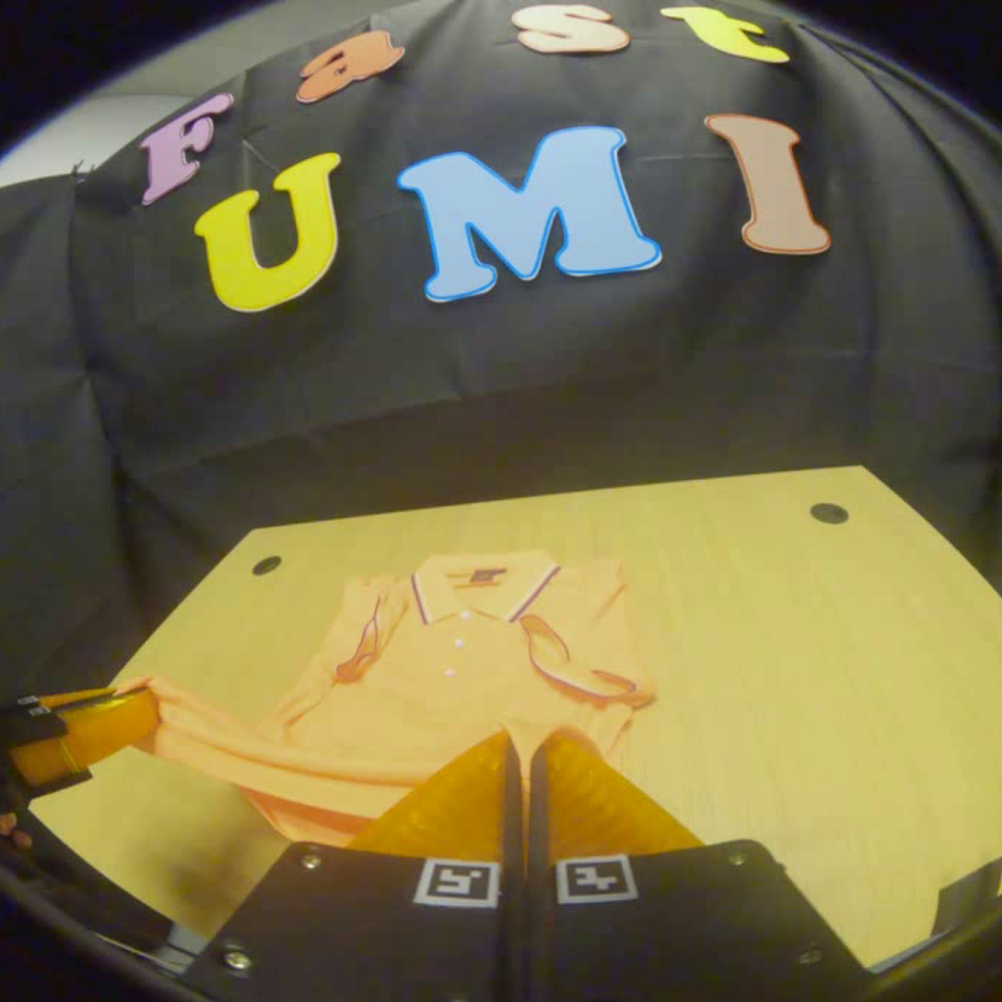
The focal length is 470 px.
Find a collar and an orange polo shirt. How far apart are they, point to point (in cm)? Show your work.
Collar: at (490, 585), depth ≈ 51.3 cm
Orange polo shirt: at (477, 646), depth ≈ 43.7 cm
Offset across the image ≈ 6.0 cm
Depth offset = 51.3 - 43.7 = 7.6 cm
Distance = sqrt(offset across the image^2 + depth offset^2) = sqrt(6.0^2 + 7.6^2) = 9.7 cm
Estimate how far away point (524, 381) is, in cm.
65.7
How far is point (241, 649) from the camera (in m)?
0.475
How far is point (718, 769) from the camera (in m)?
0.277
